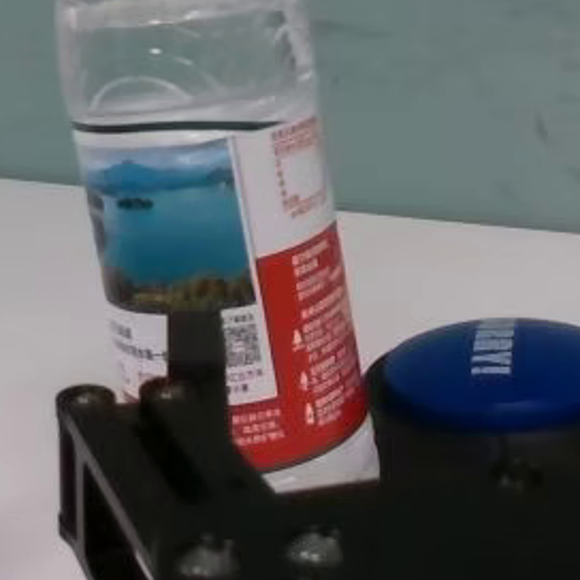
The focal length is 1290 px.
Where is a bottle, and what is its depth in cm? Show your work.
Pixel: (184, 28)
Edge pixels: (68, 108), (315, 70)
Apparent size = √((315 - 68)² + (108 - 70)²) = 250 px
True size ≈ 6.1 cm
Distance = focal length · true size / apparent size = 1290 · 6.1 / 250 = 31.5 cm
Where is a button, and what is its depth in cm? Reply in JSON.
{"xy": [495, 374], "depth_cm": 34.7}
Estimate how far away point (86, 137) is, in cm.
31.3
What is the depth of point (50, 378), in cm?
50.0
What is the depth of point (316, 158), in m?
0.32
